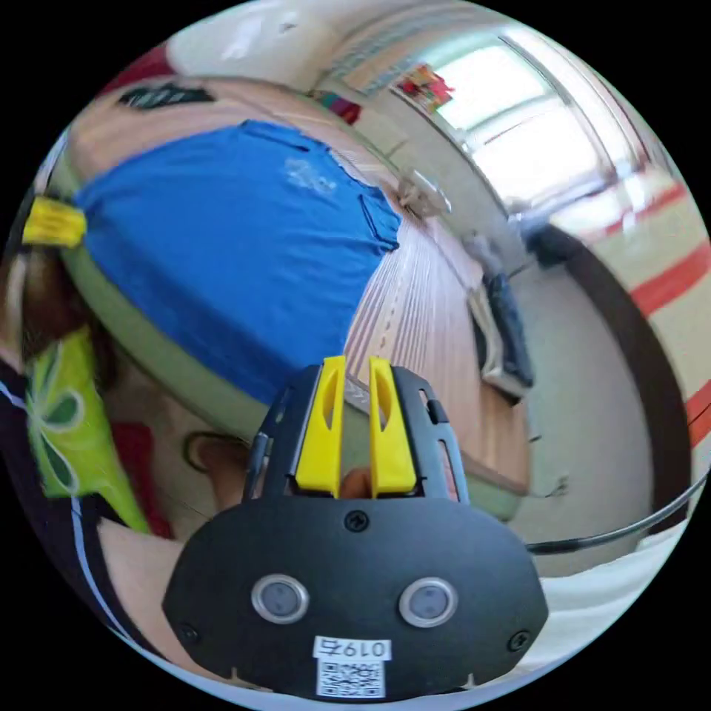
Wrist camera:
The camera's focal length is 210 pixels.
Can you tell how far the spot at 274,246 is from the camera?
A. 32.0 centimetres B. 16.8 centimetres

A

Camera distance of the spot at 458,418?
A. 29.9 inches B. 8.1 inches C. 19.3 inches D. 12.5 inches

C

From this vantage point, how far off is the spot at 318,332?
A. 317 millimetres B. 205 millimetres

A

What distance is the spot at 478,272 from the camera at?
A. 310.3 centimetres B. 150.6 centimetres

B

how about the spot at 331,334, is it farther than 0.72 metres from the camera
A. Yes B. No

B

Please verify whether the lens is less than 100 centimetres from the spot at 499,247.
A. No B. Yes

A

